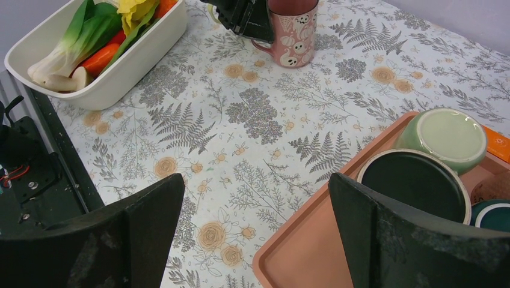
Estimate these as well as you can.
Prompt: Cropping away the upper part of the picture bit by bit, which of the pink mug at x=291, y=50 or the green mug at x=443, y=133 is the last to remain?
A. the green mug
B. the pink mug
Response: A

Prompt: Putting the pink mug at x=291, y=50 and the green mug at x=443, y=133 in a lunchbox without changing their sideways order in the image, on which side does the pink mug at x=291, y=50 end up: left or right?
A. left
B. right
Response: A

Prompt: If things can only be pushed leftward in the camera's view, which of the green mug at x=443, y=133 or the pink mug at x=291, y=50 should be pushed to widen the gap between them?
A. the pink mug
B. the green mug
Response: A

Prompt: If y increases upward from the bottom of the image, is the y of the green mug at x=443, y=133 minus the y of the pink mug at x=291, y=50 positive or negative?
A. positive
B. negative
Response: B

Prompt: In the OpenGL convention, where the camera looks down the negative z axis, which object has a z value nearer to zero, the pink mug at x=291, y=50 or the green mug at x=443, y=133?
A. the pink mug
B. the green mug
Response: B

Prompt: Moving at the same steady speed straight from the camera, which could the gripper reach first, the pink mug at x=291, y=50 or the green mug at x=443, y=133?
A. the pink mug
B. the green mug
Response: B

